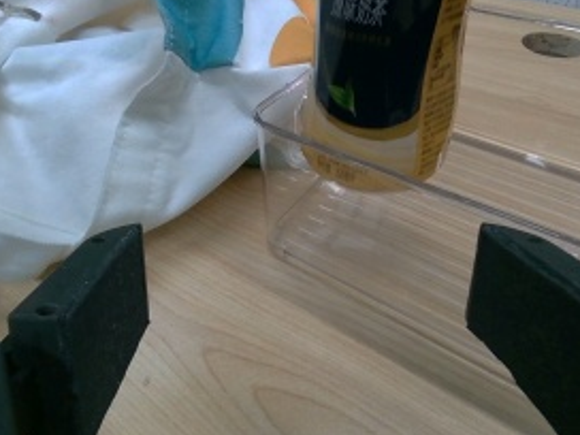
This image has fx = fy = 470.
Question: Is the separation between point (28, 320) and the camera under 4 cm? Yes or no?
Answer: No.

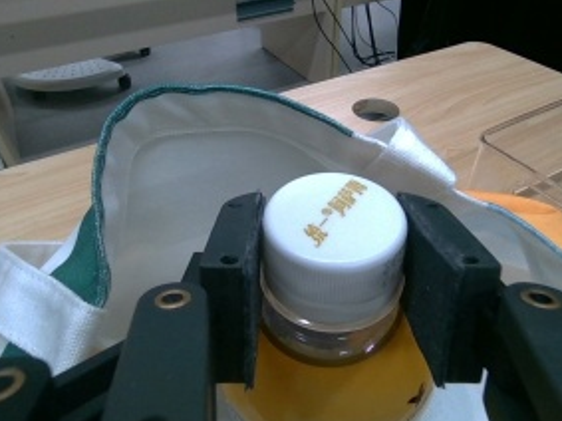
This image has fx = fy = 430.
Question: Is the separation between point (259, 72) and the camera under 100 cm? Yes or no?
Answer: No.

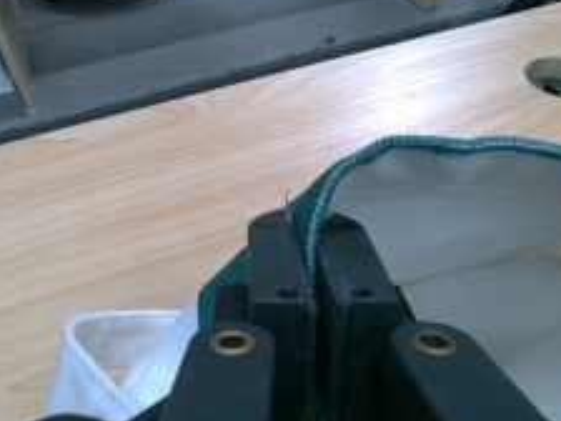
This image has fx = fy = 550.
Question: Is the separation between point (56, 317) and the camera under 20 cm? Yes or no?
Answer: No.

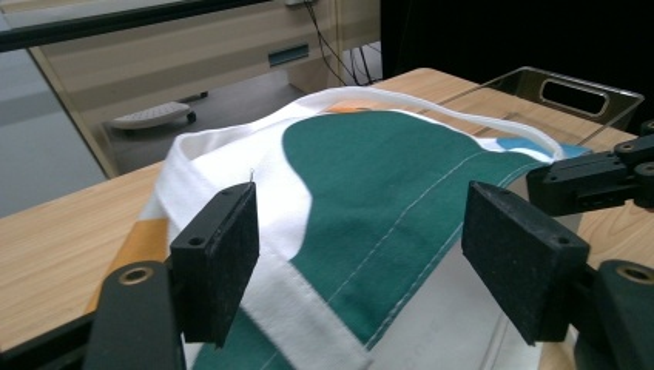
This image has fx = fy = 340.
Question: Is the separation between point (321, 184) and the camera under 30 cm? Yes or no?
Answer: Yes.

